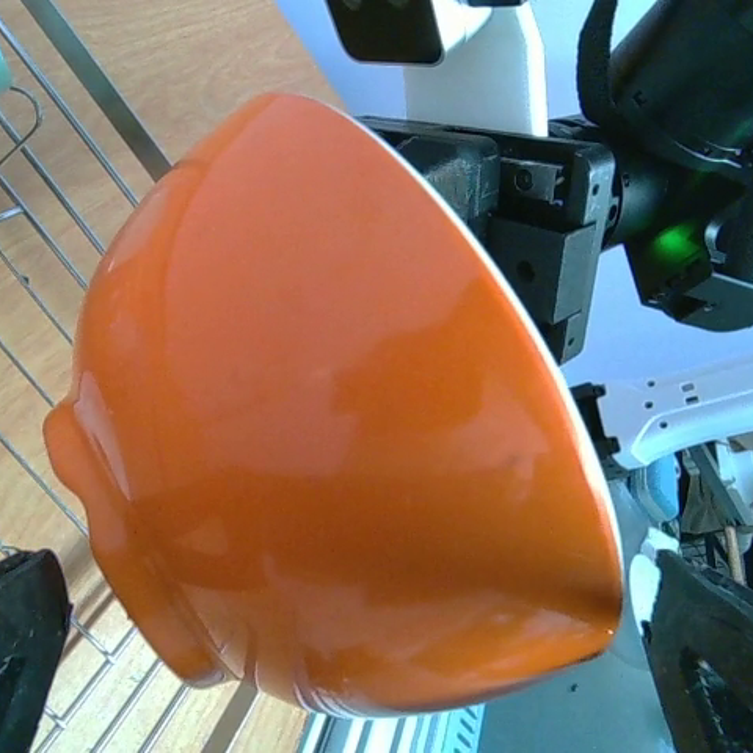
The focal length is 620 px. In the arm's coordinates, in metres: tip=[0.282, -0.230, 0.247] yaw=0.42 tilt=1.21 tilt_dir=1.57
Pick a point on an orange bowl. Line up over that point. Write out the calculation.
Orange bowl: at (316, 435)
Where the gripper would land: (352, 589)
Gap right in the picture ≈ -0.025 m
Gap up in the picture ≈ 0.012 m
Picture right, in the arm's axes = (cos(yaw), sin(yaw)) = (cos(0.42), sin(0.42)) = (0.913, 0.408)
Picture up, in the arm's axes = (-sin(yaw), cos(yaw)) = (-0.408, 0.913)
Move = gap right * picture right + gap up * picture up = -0.025 * (0.913, 0.408) + 0.012 * (-0.408, 0.913) = (-0.028, 0.001) m
Goal = tip + move = (0.282, -0.230) + (-0.028, 0.001) = (0.254, -0.229) m
Length of the move = sqrt((-0.028)^2 + 0.001^2) = 0.028 m
Lined up before moving (within 0.02 m)? 0.028 >= 0.02, so no
